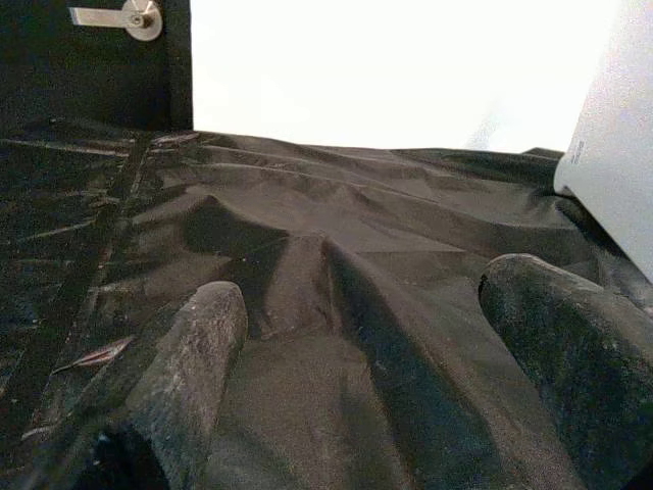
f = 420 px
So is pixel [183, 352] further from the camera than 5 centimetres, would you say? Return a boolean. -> true
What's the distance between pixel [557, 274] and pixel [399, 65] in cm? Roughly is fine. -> 57 centimetres
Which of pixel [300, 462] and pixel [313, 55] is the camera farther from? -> pixel [313, 55]
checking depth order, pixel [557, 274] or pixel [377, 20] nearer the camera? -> pixel [557, 274]
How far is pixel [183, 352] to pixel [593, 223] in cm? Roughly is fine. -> 45 centimetres
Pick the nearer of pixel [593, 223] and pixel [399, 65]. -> pixel [593, 223]
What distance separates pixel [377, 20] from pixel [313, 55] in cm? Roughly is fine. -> 9 centimetres
